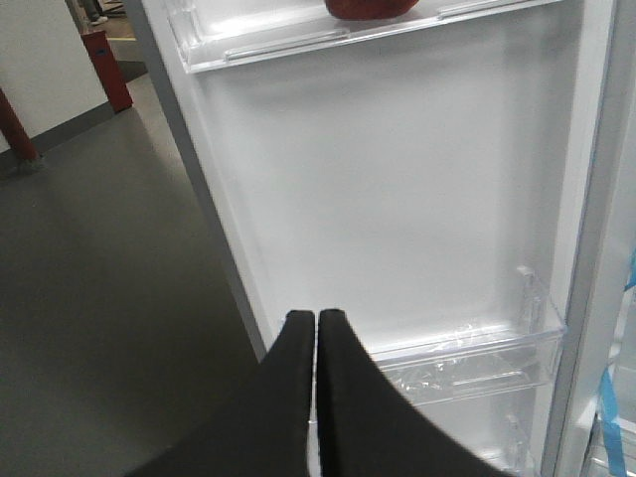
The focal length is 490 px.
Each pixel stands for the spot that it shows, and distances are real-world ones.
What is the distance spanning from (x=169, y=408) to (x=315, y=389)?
1503 millimetres

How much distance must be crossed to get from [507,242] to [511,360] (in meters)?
0.134

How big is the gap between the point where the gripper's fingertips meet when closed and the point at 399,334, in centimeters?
47.4

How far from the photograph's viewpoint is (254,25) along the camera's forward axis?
34.7 centimetres

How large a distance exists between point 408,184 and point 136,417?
4.309ft

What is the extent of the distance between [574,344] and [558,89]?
346 mm

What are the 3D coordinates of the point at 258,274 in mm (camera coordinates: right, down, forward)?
(-56, 50, 464)

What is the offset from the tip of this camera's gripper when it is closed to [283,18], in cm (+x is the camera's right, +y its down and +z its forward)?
(-2.4, -17.2, 22.4)

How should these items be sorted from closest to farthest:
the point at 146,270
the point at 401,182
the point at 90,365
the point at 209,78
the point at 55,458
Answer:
the point at 209,78 → the point at 401,182 → the point at 55,458 → the point at 90,365 → the point at 146,270

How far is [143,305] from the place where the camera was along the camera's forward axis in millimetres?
1855

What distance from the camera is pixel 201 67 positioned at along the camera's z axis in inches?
12.81

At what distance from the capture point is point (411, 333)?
575 millimetres

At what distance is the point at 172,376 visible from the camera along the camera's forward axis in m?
1.544

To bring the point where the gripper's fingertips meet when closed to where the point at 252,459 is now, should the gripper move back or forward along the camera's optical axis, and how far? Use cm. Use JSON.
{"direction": "back", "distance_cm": 6.0}

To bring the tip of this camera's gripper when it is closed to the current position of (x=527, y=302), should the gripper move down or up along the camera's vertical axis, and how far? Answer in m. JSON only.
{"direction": "down", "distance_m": 0.060}

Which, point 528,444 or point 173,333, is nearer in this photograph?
point 528,444

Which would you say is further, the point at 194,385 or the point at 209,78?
the point at 194,385

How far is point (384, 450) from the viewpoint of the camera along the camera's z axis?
0.208ft

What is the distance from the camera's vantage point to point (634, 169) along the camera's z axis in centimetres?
44.9

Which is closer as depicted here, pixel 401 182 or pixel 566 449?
pixel 401 182

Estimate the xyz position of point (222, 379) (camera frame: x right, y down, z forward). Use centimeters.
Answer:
(-29.2, 47.9, 149.3)

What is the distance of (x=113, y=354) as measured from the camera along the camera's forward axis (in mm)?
1681

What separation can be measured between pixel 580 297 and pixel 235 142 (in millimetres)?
431

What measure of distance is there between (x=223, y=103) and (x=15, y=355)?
6.007 ft

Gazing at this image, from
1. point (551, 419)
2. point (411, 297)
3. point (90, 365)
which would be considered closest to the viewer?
point (411, 297)

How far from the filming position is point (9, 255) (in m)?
2.377

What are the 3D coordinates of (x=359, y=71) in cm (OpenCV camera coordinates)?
(3.3, -12.0, 38.9)
